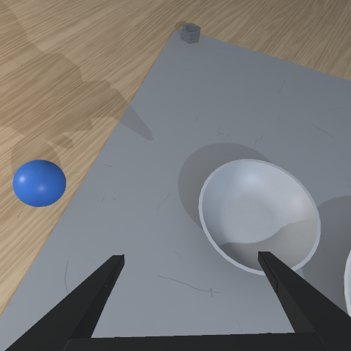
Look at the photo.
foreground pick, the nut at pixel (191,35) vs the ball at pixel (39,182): The ball
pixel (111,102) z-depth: 325 mm
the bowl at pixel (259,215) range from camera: 261 mm
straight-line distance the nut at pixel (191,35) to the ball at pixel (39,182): 286 mm
